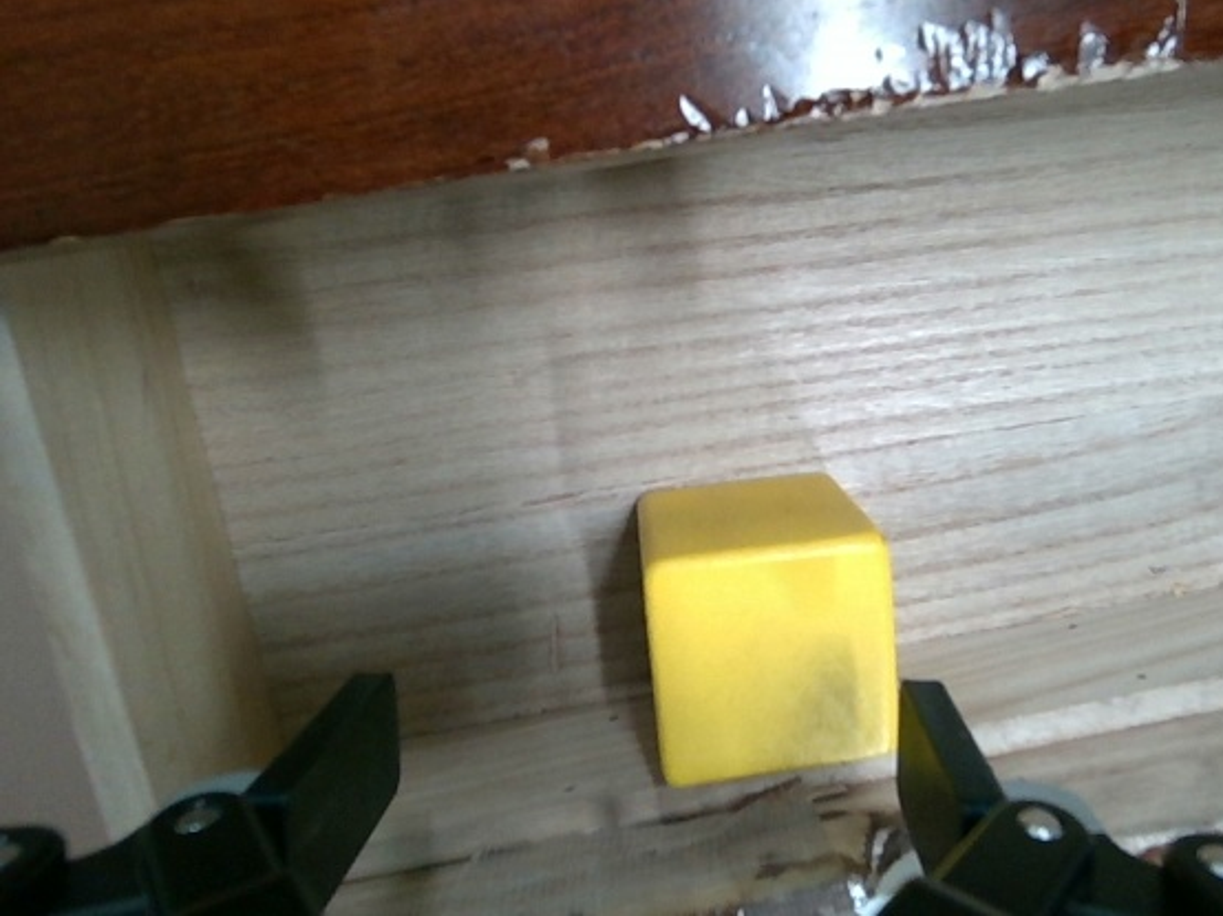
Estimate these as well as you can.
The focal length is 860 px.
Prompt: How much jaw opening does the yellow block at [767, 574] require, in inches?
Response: around 1.9 inches

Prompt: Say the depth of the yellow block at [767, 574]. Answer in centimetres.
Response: around 16.4 centimetres

